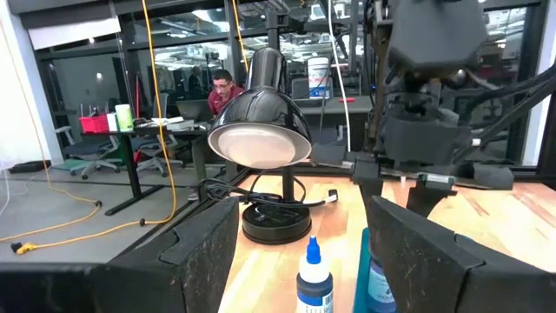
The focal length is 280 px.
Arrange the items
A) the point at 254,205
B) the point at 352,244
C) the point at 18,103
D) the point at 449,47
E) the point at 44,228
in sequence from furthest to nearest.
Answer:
1. the point at 18,103
2. the point at 44,228
3. the point at 254,205
4. the point at 352,244
5. the point at 449,47

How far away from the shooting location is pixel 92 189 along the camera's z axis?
129.71 inches

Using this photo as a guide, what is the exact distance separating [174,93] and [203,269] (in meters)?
4.103

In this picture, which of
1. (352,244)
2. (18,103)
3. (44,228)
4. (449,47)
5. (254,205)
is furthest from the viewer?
(18,103)

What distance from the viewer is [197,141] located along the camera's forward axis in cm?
263.3

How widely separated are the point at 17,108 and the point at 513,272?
4.970 m

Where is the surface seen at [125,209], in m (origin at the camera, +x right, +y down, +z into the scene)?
(-1.496, 0.480, 2.699)

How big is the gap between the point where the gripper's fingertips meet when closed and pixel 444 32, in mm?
182

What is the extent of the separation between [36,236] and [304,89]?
97.46 inches

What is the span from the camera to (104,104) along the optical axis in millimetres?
3833

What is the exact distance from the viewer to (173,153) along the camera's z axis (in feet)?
12.553

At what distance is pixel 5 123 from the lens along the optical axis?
3.543 m

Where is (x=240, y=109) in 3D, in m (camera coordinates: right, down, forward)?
(-0.047, -0.058, 0.329)

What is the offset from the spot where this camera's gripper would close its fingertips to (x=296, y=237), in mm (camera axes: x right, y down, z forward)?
(17, 113, 365)

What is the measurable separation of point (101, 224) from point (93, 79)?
93.19 inches

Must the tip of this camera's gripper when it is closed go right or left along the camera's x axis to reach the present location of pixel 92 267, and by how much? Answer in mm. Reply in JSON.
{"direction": "left", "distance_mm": 34}

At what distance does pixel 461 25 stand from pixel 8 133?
4957mm

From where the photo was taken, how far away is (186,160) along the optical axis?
12.818 feet

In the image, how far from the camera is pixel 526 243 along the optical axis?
429 millimetres

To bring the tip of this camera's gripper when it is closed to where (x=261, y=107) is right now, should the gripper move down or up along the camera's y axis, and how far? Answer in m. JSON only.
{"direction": "up", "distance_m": 0.080}

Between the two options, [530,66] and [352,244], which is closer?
[352,244]

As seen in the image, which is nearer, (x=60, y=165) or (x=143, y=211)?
(x=143, y=211)

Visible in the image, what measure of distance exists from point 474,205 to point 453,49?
1.558ft

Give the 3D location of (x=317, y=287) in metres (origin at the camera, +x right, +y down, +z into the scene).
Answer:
(0.034, 0.117, 0.256)

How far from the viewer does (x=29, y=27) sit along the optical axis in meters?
3.636

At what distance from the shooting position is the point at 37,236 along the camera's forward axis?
7.457ft

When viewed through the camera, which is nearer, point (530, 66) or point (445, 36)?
point (445, 36)
